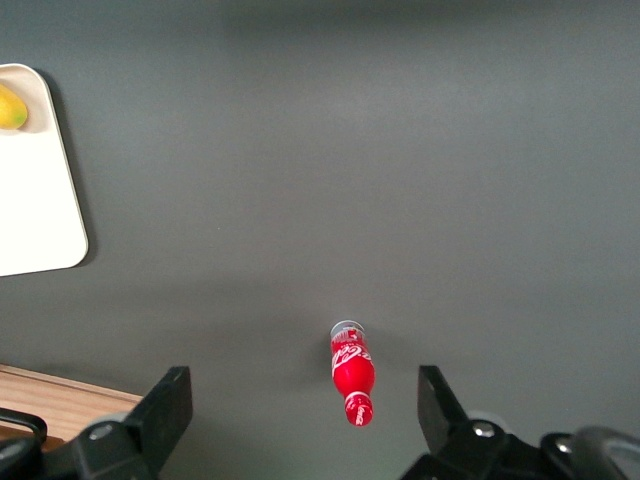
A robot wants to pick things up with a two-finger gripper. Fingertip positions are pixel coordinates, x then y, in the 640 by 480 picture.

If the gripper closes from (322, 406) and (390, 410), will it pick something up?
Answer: Yes

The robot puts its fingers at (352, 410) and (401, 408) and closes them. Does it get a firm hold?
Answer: No

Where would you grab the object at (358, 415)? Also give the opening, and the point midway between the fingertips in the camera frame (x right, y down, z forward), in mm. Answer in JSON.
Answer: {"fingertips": [[332, 401], [382, 397]], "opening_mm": 53, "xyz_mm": [35, 170, 411]}

